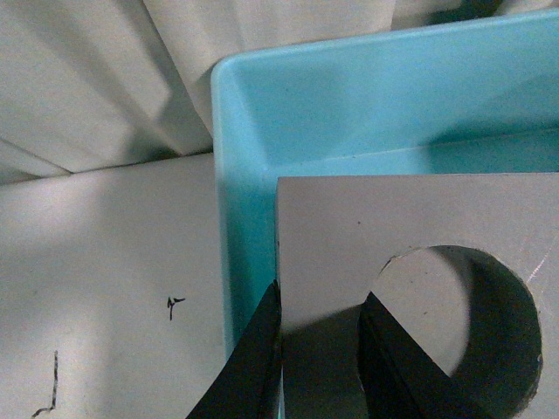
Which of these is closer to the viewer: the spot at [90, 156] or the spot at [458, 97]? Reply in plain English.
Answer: Should be the spot at [458, 97].
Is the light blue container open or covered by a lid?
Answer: Open
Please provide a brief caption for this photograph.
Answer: Gripper at a grey object over a light blue container
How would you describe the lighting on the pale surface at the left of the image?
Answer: The pale surface is lit unevenly, with soft shadows near its far edge.
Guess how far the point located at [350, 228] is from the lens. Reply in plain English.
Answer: The camera is 96 mm from the point located at [350, 228].
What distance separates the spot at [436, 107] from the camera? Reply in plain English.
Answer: It's roughly 215 mm from the lens.
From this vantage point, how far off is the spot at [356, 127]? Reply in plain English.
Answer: It's about 223 mm away.
